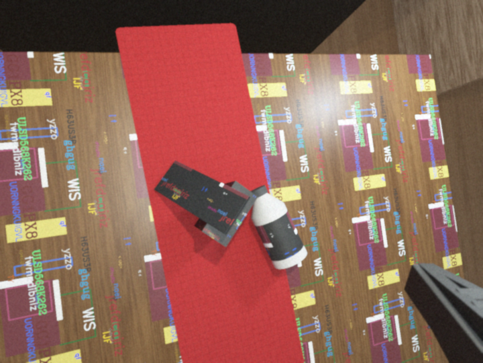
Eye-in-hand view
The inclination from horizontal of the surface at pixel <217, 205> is 48°.
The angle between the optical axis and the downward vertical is 16°.
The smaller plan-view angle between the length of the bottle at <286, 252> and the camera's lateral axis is 63°.
